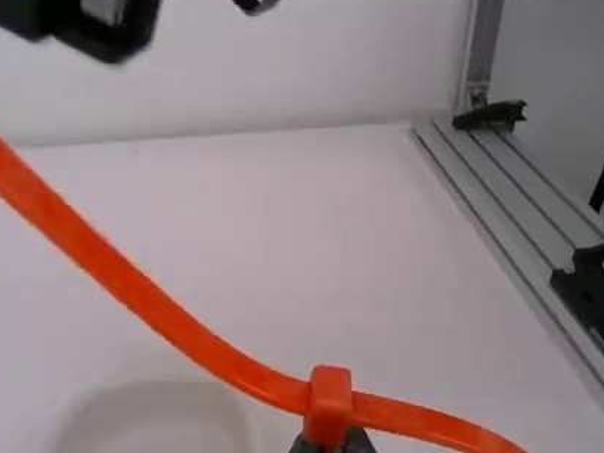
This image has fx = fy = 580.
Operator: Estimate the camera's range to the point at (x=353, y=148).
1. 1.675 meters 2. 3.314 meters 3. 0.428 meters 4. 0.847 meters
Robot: 4. 0.847 meters
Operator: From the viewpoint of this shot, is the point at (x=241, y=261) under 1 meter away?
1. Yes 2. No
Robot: 1. Yes
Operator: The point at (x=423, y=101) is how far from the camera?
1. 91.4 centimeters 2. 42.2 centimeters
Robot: 1. 91.4 centimeters
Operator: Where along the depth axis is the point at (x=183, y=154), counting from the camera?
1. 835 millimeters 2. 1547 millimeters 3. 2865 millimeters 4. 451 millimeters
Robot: 1. 835 millimeters
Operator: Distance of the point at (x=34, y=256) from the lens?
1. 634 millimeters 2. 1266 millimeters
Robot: 1. 634 millimeters
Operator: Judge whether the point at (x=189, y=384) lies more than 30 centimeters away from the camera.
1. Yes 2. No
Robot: 1. Yes
